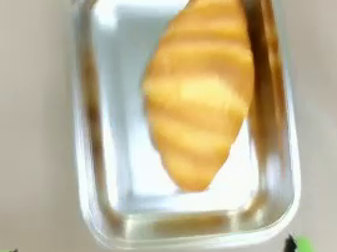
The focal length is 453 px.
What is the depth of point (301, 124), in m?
0.31
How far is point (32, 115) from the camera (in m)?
0.31
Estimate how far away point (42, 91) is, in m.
0.32
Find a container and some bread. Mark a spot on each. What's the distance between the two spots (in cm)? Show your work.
Container: pixel (84, 66), depth ~ 27.4 cm
Bread: pixel (200, 82), depth ~ 26.3 cm
Gap across the image ~ 7.0 cm
Depth gap = 27.4 - 26.3 = 1.1 cm
Straight-line distance = sqrt(gap across the image**2 + depth gap**2) = sqrt(7.0**2 + 1.1**2) = 7.1 cm
